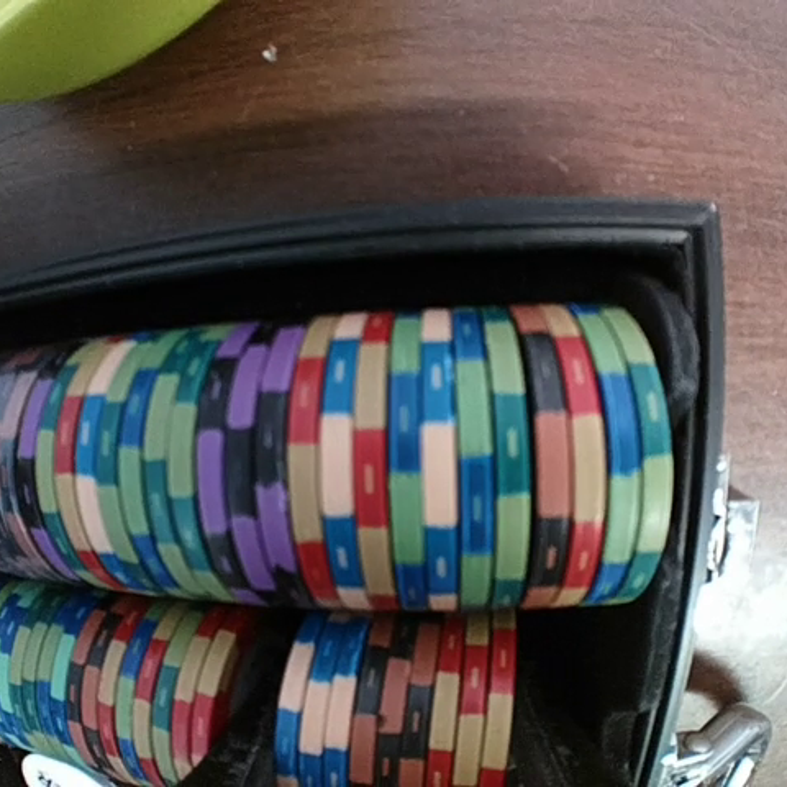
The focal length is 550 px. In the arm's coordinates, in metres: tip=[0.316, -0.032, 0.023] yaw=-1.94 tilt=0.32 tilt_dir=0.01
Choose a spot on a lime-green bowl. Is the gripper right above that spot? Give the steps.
Lime-green bowl: at (41, 58)
Going straight down, the gripper lands at: (412, 650)
Offset right in the image ≈ -0.046 m
Offset up in the image ≈ 0.108 m
Image right, in the arm's axes = (cos(yaw), sin(yaw)) = (cos(-1.94), sin(-1.94)) = (-0.361, -0.933)
Image up, in the arm's axes = (-sin(yaw), cos(yaw)) = (0.933, -0.361)
Move = offset right * image right + offset up * image up = -0.046 * (-0.361, -0.933) + 0.108 * (0.933, -0.361) = (0.117, 0.004) m
New position = tip + move = (0.316, -0.032) + (0.117, 0.004) = (0.433, -0.028) m
Distance to move = sqrt(0.117^2 + 0.004^2) = 0.117 m
Lined up (within 0.02 m)? 0.117 >= 0.02, so no
